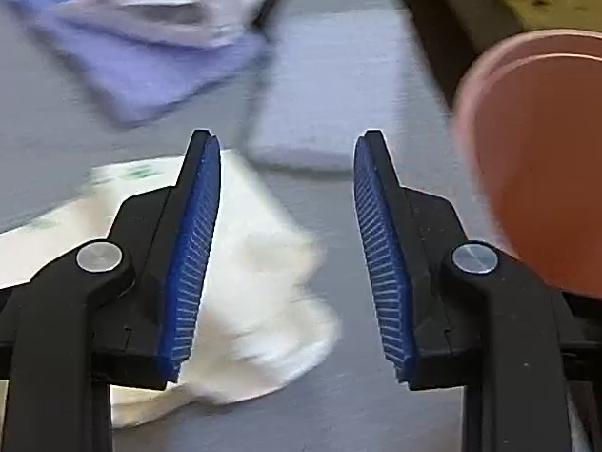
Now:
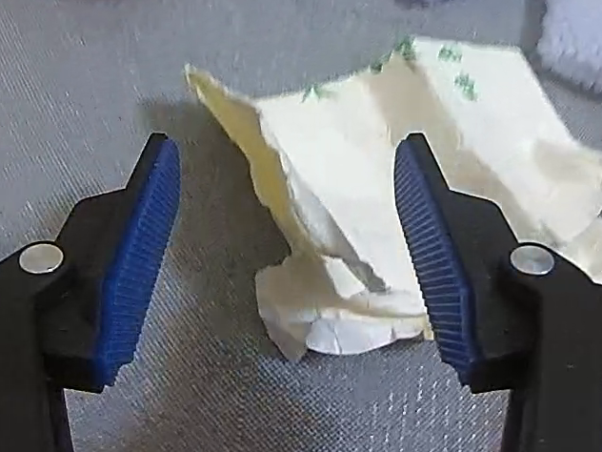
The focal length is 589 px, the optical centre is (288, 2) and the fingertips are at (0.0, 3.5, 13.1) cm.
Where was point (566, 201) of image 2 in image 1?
[261, 291]
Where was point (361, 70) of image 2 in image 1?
[72, 198]
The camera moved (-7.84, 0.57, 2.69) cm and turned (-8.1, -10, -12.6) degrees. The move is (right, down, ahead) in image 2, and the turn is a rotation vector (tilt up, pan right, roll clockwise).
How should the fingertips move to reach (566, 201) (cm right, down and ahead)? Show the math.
Match in image 1: (261, 291)
Lens distortion: too large to triangulate
Depth by eye ≈ 15.4 cm
Right of the camera ≈ 8.3 cm
Down from the camera ≈ 5.9 cm
Offset = (right, down, depth) − fingertips = (8.3, 5.9, 15.4) − (0.0, 3.5, 13.1) = (8.3, 2.4, 2.3) cm
Is that point where the fingertips would close? no
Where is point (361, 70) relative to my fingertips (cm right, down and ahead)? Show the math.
Match in image 1: (72, 198)
Lens distortion: too large to triangulate
Depth by eye ≈ 19.4 cm
Right of the camera = (x − centre x) × depth ÷ focal length = (361 − 288) × 19.4 ÷ 589 = 2.4 cm
Down from the camera = (y − centre y) × depth ÷ focal length = (70 − 2) × 19.4 ÷ 589 = 2.2 cm
Offset = (right, down, depth) − fingertips = (2.4, 2.2, 19.4) − (0.0, 3.5, 13.1) = (2.4, -1.3, 6.3) cm
Is that point where the fingertips would close? no
